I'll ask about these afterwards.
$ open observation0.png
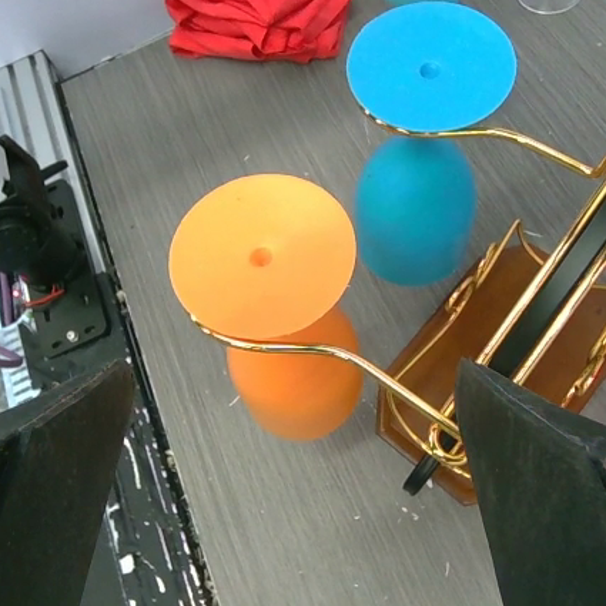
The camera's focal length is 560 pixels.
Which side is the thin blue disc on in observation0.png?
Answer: Right.
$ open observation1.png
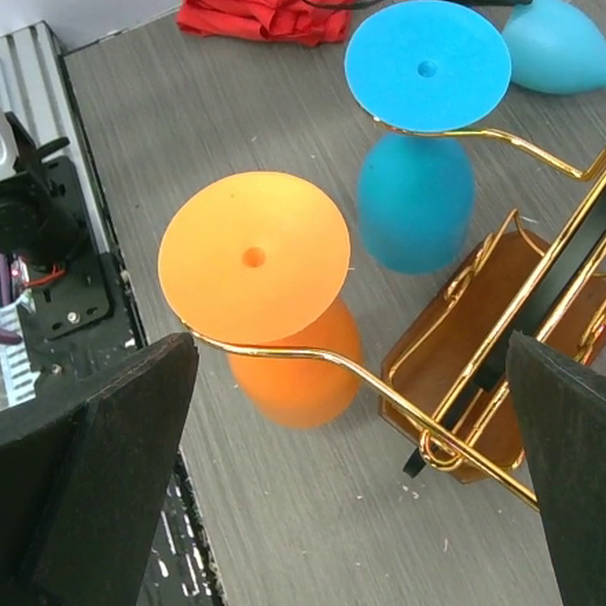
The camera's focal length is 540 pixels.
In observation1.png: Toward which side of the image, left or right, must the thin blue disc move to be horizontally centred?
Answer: Left.
